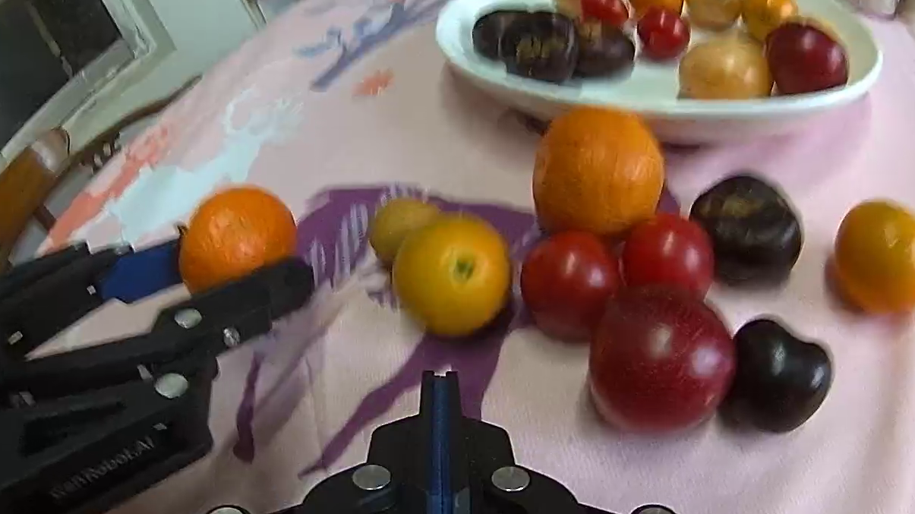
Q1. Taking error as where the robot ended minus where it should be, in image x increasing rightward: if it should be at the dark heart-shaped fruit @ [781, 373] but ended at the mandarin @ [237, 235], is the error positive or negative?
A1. Negative.

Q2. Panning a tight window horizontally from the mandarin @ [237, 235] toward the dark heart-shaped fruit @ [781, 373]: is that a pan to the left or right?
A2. Right.

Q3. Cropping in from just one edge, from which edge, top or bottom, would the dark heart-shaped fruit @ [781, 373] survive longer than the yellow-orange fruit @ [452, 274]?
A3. Top.

